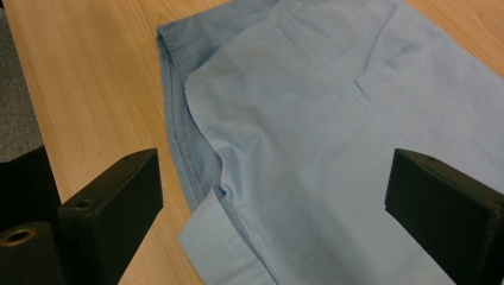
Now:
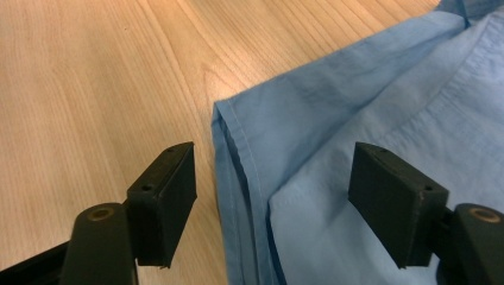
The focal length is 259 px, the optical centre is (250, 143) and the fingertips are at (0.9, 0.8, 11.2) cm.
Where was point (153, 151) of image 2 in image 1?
[128, 61]
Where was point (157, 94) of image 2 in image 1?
[130, 31]
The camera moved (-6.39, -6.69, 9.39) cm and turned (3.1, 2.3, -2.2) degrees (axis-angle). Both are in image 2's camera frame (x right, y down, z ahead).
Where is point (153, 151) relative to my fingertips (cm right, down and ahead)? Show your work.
Same point in image 1: (128, 61)
Lens distortion: small
Without the rotation = (128, 61) rotated by (-3.1, -2.3, 2.2) degrees = (120, 70)
Shift in y = 70 - 151 = -81 px
Pixels from centre = 70 - 143 = -73 px
Depth = (focal length * move down - pixels from centre * move ahead) / shift = (259 * (-6.69) - (-73) * 9.39) / (-81) = (-1732.71 - (-685.47)) / (-81) = -1047.24 / (-81) = 12.9 cm
Right of the camera = (x - centre x) * depth / focal length = (153 - 250) * 12.9 / 259 = -4.8 cm
Down from the camera = (y - centre y) * depth / focal length = (151 - 143) * 12.9 / 259 = 0.4 cm
From the fingertips = (right, down, depth) - fingertips = (-4.8, 0.4, 12.9) - (0.9, 0.8, 11.2) = (-5.7, -0.4, 1.7) cm
If I closed now, would that point be between the fingertips? no
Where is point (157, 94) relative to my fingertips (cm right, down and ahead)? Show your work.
Same point in image 1: (130, 31)
Lens distortion: small
Without the rotation = (130, 31) rotated by (-3.1, -2.3, 2.2) degrees = (124, 41)
Shift in y = 41 - 94 = -53 px
Pixels from centre = 41 - 143 = -102 px
Depth = (focal length * move down - pixels from centre * move ahead) / shift = (259 * (-6.69) - (-102) * 9.39) / (-53) = (-1732.71 - (-957.78)) / (-53) = -774.93 / (-53) = 14.6 cm
Right of the camera = (x - centre x) * depth / focal length = (157 - 250) * 14.6 / 259 = -5.2 cm
Down from the camera = (y - centre y) * depth / focal length = (94 - 143) * 14.6 / 259 = -2.8 cm
From the fingertips = (right, down, depth) - fingertips = (-5.2, -2.8, 14.6) - (0.9, 0.8, 11.2) = (-6.1, -3.6, 3.4) cm
If I closed now, would that point be between the fingertips? no
